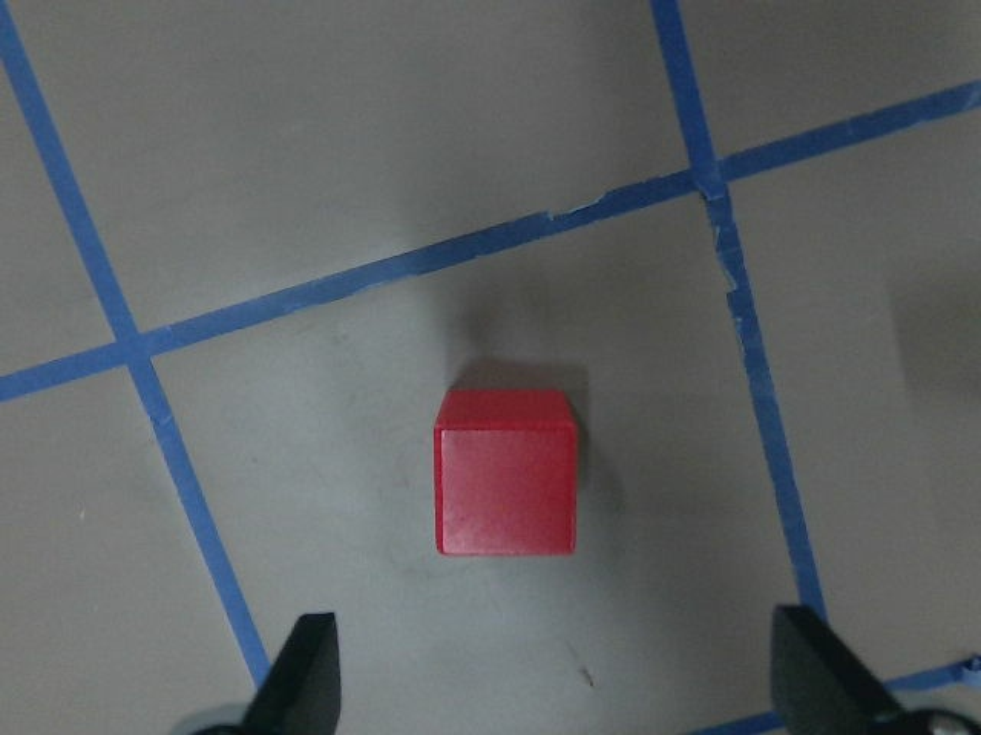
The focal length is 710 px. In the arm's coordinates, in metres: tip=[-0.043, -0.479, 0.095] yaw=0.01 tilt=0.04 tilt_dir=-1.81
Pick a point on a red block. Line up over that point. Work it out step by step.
Red block: at (506, 443)
Going straight down, the gripper lands at: (535, 501)
Offset right in the image ≈ -0.009 m
Offset up in the image ≈ 0.021 m
Image right, in the arm's axes = (cos(yaw), sin(yaw)) = (cos(0.01), sin(0.01)) = (1.000, 0.010)
Image up, in the arm's axes = (-sin(yaw), cos(yaw)) = (-0.010, 1.000)
Move = offset right × image right + offset up × image up = -0.009 × (1.000, 0.010) + 0.021 × (-0.010, 1.000) = (-0.009, 0.021) m
Target = tip + move = (-0.043, -0.479) + (-0.009, 0.021) = (-0.052, -0.458) m
Distance to move = √((-0.009)² + 0.021²) = 0.023 m
Lined up to begin with (within 0.02 m)? 0.023 ≥ 0.02, so no
